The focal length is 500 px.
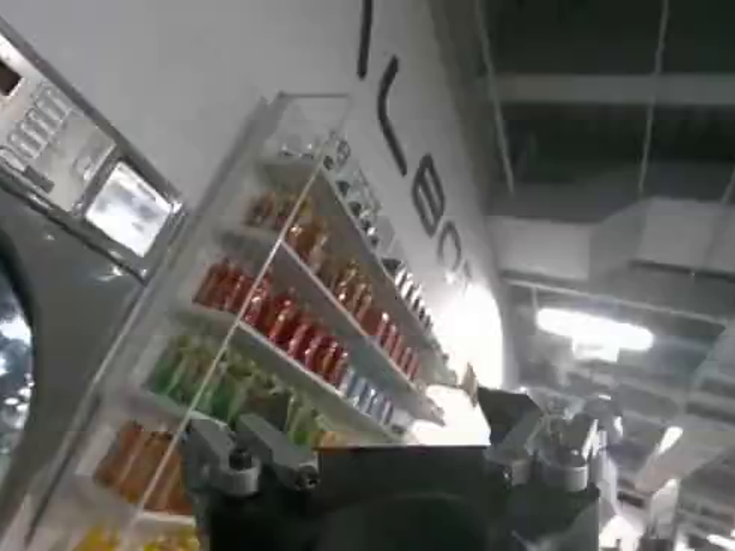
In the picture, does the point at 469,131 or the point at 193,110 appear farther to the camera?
the point at 469,131

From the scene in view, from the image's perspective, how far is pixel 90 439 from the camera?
153.8 cm

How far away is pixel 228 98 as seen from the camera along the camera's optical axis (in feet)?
5.907

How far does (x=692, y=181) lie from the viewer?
4045 millimetres

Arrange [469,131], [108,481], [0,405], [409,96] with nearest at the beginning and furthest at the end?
[0,405]
[108,481]
[409,96]
[469,131]

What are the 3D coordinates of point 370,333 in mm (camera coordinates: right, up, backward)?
(15, -303, -2606)

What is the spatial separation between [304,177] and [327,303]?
553mm

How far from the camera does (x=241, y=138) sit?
190.0 centimetres

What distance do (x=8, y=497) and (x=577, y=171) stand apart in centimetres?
494.8

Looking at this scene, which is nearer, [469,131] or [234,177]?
[234,177]

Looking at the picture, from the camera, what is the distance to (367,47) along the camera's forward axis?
2.497m

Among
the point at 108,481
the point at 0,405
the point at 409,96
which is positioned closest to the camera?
the point at 0,405

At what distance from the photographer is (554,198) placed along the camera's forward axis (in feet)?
15.355

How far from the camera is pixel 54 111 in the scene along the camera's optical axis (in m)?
0.515

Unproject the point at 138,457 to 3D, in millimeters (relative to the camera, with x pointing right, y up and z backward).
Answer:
(-735, -583, -1566)

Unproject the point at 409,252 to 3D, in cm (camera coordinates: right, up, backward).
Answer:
(29.4, 16.2, -351.5)

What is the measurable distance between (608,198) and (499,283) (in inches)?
72.48

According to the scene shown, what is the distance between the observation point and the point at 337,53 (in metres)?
2.305

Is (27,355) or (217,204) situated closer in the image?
(27,355)

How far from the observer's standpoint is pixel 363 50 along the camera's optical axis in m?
2.463

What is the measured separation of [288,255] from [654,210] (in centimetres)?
378.7

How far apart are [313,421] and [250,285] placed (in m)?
0.986

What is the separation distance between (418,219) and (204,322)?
2.129m
